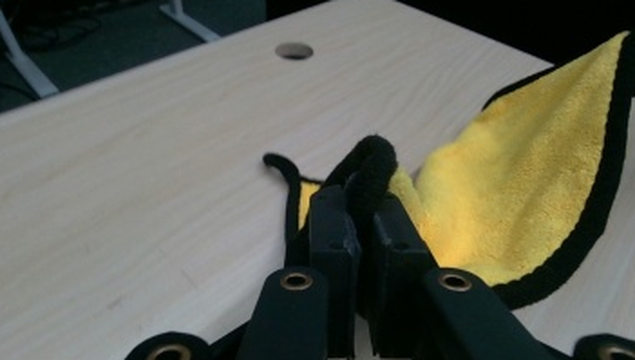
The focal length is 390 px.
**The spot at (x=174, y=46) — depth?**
184.5 centimeters

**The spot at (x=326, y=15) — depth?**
59.1 centimeters

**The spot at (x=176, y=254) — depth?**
28.2 centimeters

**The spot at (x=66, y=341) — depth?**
23.3 centimeters

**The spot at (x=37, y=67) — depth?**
165.1 centimeters

